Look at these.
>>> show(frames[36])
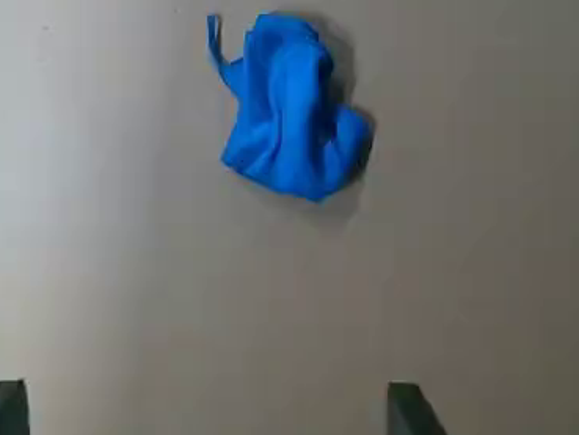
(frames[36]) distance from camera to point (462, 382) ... 61.5 cm
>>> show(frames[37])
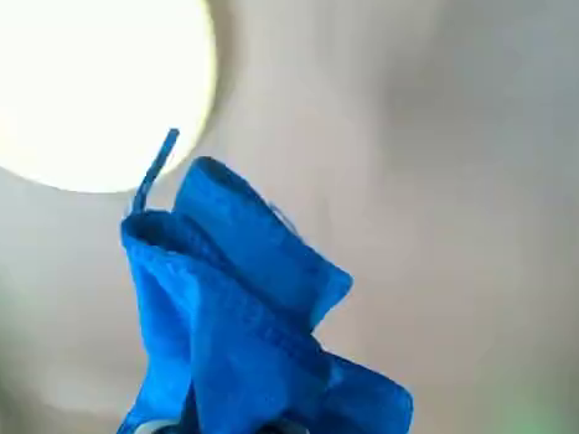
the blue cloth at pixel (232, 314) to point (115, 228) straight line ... 23.1 cm
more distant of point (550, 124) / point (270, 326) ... point (550, 124)
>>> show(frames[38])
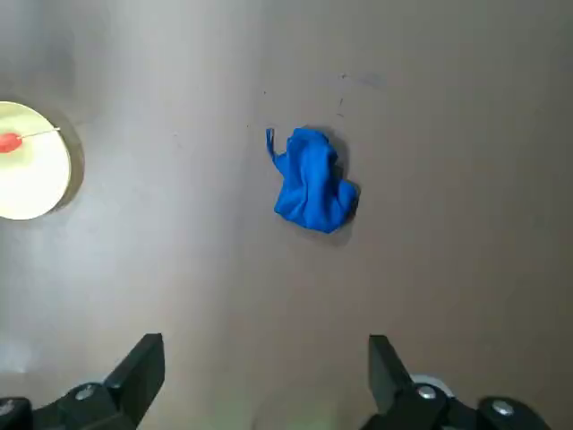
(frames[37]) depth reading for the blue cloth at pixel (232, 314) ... 11.2 cm
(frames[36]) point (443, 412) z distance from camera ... 62.2 cm
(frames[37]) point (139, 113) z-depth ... 25.3 cm
